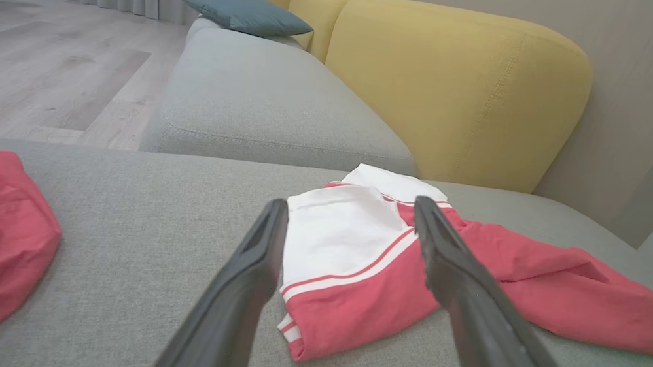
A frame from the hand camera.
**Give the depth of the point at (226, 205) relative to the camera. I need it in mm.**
325 millimetres.

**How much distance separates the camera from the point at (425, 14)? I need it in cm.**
88.3 centimetres.

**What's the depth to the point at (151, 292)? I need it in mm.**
222 millimetres.

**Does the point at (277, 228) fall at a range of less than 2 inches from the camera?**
Nope.

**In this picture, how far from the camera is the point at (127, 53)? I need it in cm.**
194.9 centimetres.

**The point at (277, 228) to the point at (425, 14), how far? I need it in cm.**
98.0 centimetres.

